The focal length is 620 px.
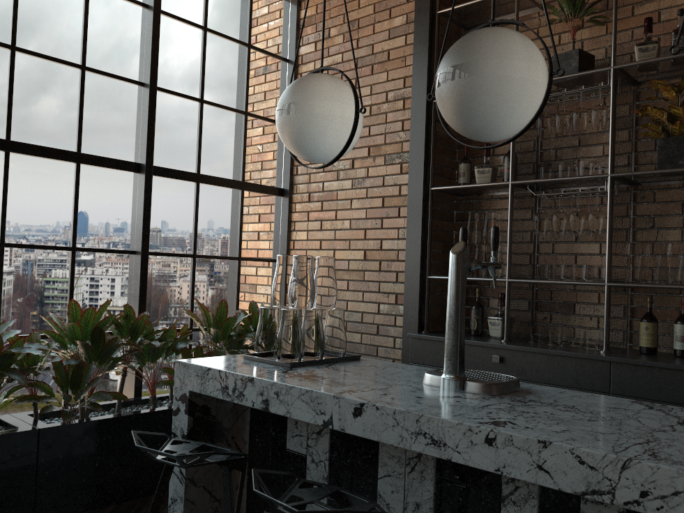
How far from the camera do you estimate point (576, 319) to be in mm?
3674

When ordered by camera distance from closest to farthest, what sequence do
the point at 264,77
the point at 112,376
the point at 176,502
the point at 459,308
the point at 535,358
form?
the point at 459,308
the point at 176,502
the point at 535,358
the point at 112,376
the point at 264,77

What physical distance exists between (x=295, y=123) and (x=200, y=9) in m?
2.49

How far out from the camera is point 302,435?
7.09 feet

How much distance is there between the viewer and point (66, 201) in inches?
142

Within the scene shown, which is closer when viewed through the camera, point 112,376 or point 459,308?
point 459,308

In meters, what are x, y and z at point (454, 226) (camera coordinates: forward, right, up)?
(4.26, 0.77, 0.20)

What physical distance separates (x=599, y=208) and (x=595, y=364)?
3.27 feet

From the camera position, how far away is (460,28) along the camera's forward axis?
4245 millimetres

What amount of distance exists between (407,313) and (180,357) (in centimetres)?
147

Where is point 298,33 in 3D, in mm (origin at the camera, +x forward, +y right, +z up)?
(4847, -338, 1750)

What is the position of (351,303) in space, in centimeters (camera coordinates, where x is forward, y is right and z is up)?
(434, 6, -33)

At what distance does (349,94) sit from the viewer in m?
2.28

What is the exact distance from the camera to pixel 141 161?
12.9 ft

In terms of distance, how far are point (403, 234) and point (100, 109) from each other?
2032 mm

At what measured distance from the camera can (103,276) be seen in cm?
378

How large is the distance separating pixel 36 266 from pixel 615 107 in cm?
327

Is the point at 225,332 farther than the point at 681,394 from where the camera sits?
Yes

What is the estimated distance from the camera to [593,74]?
3.56 meters

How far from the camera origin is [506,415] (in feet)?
5.29

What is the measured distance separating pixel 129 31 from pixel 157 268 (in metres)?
1.51

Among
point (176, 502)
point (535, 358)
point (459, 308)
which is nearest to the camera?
point (459, 308)

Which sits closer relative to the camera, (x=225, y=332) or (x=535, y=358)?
(x=535, y=358)
